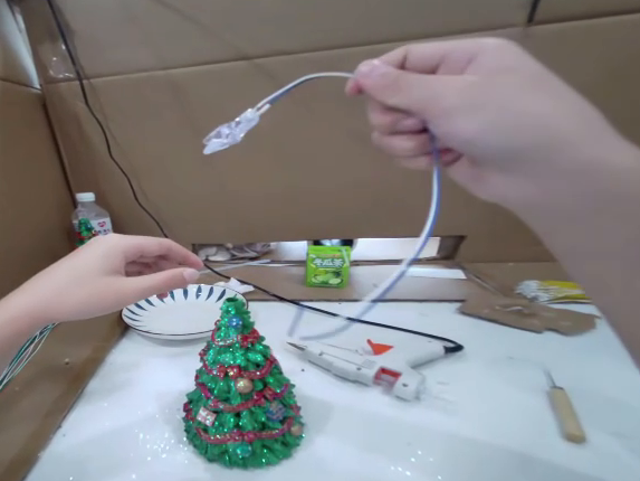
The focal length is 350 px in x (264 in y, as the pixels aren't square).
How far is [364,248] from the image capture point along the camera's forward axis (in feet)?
2.50

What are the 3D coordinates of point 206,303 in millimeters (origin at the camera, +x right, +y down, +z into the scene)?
(-169, 129, 518)

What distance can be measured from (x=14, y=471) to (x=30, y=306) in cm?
20.6

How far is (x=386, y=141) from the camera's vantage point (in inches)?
8.90

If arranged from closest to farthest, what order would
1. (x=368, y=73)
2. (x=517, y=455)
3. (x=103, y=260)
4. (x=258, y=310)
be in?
(x=103, y=260) < (x=368, y=73) < (x=517, y=455) < (x=258, y=310)

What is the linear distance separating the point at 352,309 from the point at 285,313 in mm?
95

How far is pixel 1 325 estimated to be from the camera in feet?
0.47

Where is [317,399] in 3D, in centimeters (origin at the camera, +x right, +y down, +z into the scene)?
(0.1, 20.1, 33.2)

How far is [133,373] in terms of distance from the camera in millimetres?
332

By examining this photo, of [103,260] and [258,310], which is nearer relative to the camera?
[103,260]

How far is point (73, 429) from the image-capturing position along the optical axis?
0.788ft

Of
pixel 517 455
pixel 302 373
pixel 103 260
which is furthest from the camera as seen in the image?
pixel 302 373

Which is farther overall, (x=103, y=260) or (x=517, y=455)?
(x=517, y=455)

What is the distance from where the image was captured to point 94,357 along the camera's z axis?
34.3cm

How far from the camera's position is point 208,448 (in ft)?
0.78

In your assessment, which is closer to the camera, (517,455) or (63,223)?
(517,455)

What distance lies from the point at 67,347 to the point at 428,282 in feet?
1.83

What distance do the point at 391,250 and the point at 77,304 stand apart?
664 mm

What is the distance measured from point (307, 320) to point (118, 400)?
27.1 cm

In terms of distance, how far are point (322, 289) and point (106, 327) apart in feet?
1.15

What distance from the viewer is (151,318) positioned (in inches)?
17.53

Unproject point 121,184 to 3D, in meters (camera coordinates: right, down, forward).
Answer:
(-0.352, -0.144, 0.588)

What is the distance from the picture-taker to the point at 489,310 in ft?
1.81
